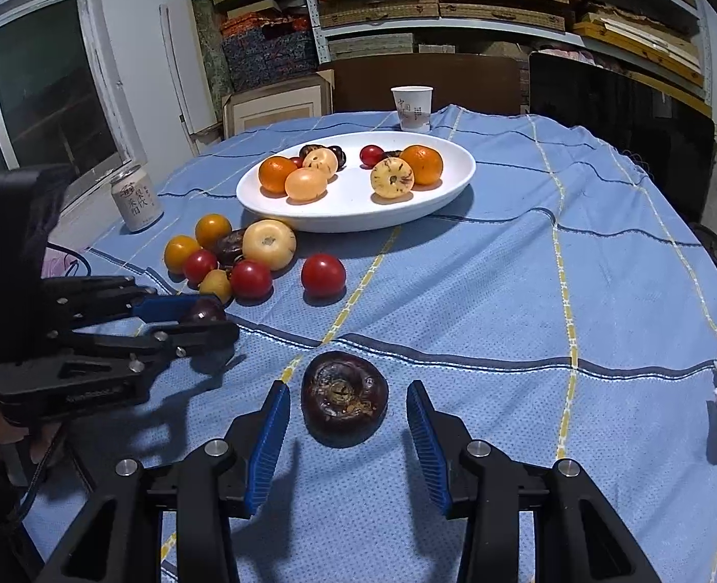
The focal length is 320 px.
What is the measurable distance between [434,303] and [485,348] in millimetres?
46

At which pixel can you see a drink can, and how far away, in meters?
(134,199), 0.351 meters

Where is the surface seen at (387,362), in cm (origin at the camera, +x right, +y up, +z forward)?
(1.6, -3.9, 17.2)

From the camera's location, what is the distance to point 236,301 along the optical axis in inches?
9.05

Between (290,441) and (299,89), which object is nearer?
(290,441)

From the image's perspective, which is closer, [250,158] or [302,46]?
[250,158]

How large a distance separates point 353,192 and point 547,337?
0.237 m

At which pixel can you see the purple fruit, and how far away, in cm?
(207, 309), 17.9 cm

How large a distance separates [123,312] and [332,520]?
0.552ft

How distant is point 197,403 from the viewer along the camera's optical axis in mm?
164

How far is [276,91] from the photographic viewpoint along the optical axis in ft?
4.255

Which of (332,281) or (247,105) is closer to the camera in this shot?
(332,281)

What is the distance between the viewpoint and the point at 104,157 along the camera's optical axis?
0.999m

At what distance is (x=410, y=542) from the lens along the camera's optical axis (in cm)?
9.8

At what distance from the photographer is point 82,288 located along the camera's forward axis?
0.135 m

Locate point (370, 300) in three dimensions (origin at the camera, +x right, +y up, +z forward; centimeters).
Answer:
(0.8, -0.6, 21.3)

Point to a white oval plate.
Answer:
[348,223]

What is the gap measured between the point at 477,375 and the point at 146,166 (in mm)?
1598

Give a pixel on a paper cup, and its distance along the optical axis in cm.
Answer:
(413, 108), 47.4 cm

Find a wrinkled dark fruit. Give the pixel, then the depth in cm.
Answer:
[344, 402], 13.6 cm

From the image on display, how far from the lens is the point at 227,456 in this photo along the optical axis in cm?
7.0

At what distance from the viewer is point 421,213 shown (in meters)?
0.249
